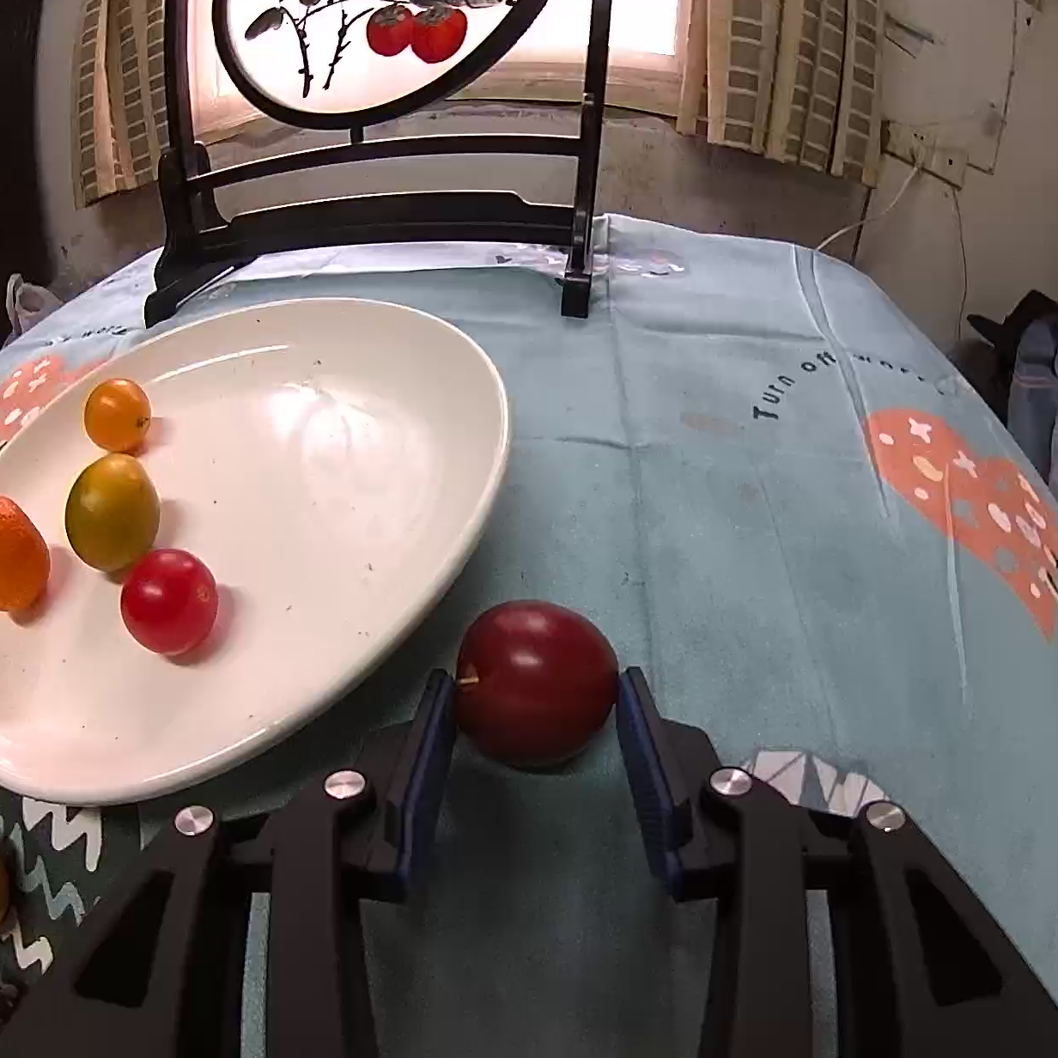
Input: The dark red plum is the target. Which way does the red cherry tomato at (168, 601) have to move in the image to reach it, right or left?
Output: right
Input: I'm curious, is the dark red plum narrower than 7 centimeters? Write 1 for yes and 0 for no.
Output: 1
